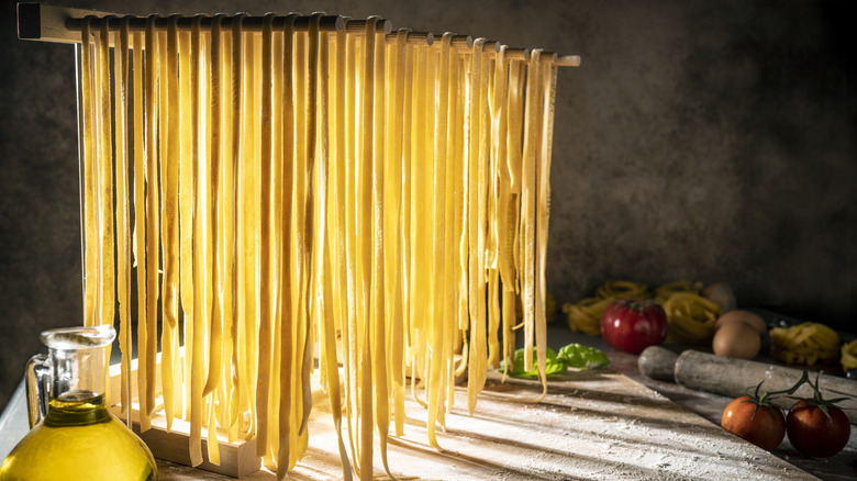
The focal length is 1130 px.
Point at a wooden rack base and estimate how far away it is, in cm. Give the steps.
Location: (180, 436)
Edge pixels: (110, 395), (253, 472)
Apparent size = √((253 − 110)² + (472 − 395)²) = 162 px
Actual size ≈ 11.6 cm
Distance from the camera = focal length × actual size / apparent size = 1130 × 11.6 / 162 = 80.9 cm
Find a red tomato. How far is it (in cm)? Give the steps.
Location: (634, 325)
Edge pixels: (601, 326), (666, 323)
Apparent size = √((666 − 601)² + (326 − 323)²) = 65 px
Actual size ≈ 7.2 cm
Distance from the camera = focal length × actual size / apparent size = 1130 × 7.2 / 65 = 125.2 cm
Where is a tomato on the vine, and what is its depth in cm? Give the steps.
Location: (817, 428)
Edge pixels: (787, 417), (847, 439)
Apparent size = √((847 − 787)² + (439 − 417)²) = 64 px
Actual size ≈ 5.3 cm
Distance from the camera = focal length × actual size / apparent size = 1130 × 5.3 / 64 = 93.6 cm
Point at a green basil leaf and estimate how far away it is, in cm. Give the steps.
Location: (533, 372)
Edge pixels: (499, 368), (565, 364)
Apparent size = √((565 − 499)² + (368 − 364)²) = 66 px
Actual size ≈ 6.1 cm
Distance from the camera = focal length × actual size / apparent size = 1130 × 6.1 / 66 = 104.4 cm
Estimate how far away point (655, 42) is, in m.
1.555
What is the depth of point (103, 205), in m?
0.799
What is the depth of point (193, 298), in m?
0.785
